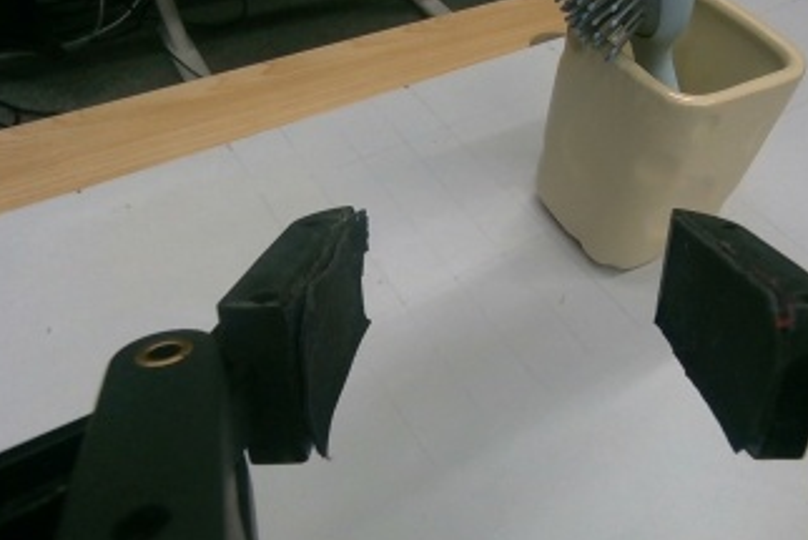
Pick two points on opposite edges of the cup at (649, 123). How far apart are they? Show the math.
True size ≈ 10.0 cm
Edge pixels: (559, 63), (737, 182)
Size in pixels = √((737 − 559)² + (182 − 63)²) = 214 px
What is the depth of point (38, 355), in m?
0.232
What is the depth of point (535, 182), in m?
0.323
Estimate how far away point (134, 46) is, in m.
1.460
